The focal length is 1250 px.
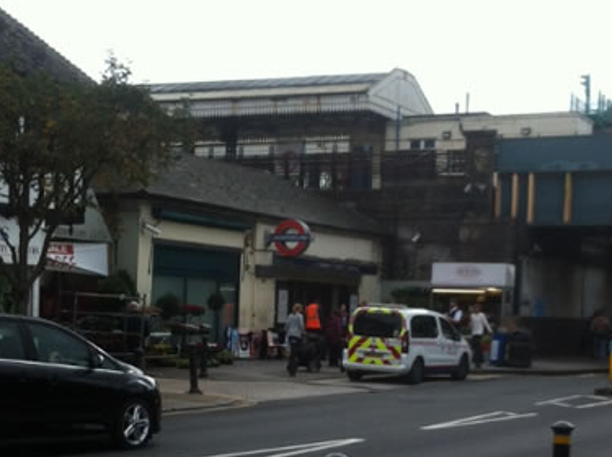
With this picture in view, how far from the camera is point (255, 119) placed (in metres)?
60.7

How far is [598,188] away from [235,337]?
580 inches

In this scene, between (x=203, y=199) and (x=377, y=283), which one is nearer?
(x=203, y=199)

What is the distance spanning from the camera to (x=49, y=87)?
765 inches

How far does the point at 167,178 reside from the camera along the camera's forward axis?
33998mm

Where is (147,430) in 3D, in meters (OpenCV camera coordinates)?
(-1.82, 2.32, 14.55)

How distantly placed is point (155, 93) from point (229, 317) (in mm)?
35427

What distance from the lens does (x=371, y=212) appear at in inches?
1757

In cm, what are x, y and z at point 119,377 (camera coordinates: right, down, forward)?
(-209, 168, 1425)

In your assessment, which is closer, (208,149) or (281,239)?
(281,239)

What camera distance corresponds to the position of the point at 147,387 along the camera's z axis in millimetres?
14564

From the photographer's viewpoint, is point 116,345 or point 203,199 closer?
point 116,345

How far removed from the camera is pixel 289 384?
1018 inches

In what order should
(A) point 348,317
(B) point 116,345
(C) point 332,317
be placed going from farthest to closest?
(A) point 348,317 → (C) point 332,317 → (B) point 116,345

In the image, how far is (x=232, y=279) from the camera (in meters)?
35.1

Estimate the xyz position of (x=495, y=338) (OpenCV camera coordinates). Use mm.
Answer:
(5234, 3050, 34356)

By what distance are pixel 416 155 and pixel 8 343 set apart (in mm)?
32507

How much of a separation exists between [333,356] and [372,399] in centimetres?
919

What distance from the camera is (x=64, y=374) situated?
13.6 metres

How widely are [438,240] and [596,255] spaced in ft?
32.7

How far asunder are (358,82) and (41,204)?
42.6m

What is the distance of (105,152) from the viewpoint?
19375 millimetres

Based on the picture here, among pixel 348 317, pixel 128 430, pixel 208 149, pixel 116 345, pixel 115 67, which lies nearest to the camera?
pixel 128 430
